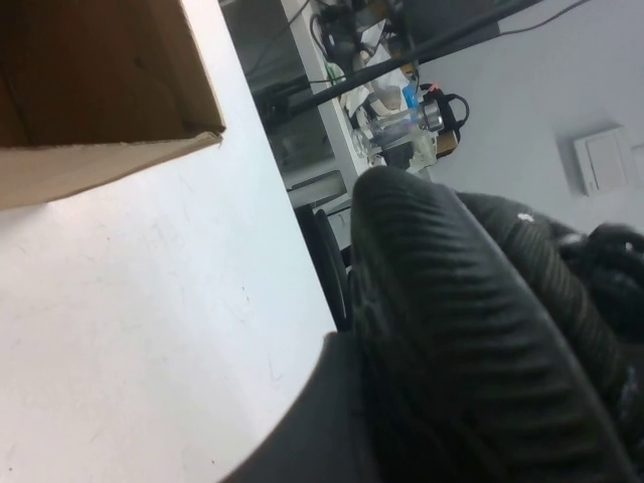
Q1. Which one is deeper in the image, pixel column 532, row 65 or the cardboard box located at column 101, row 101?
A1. pixel column 532, row 65

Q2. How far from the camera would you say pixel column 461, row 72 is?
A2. ~257.0 cm

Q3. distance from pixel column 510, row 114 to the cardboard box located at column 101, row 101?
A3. ~244.6 cm

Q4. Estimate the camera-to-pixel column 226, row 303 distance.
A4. ~55.4 cm

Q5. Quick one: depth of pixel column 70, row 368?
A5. ~36.0 cm

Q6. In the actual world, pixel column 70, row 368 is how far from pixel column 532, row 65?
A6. ~251.3 cm

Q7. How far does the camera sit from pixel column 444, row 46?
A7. ~94.9 cm

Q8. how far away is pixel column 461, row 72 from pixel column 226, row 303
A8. ~227.6 cm

